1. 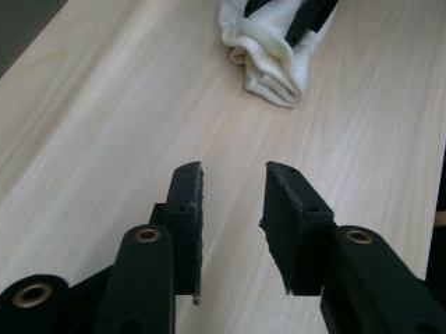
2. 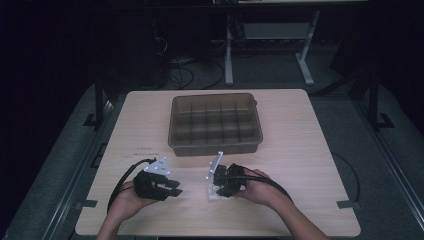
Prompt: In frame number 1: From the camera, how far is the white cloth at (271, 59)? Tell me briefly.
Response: It's about 174 millimeters away.

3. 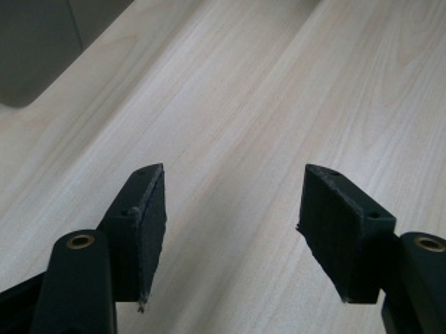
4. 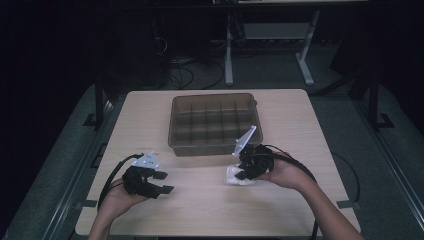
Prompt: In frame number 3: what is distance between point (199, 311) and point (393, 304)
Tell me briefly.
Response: Best guess: 101 millimeters.

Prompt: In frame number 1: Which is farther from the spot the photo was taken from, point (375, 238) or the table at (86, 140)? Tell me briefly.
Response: That would be the table at (86, 140).

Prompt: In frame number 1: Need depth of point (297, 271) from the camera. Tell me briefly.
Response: Somewhere near 80 millimeters.

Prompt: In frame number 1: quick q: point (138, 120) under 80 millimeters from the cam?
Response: no

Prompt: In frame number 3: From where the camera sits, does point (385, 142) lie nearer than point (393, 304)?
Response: no

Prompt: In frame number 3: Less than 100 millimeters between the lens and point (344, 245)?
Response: yes

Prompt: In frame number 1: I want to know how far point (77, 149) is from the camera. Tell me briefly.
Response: Maybe 157 millimeters.

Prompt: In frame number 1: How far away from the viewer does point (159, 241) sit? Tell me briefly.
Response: Point (159, 241) sits about 68 millimeters away.

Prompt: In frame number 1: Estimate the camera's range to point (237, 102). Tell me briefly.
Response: 184 millimeters or so.

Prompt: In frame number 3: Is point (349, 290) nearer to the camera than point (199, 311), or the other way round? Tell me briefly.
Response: Point (349, 290) is closer to the camera.

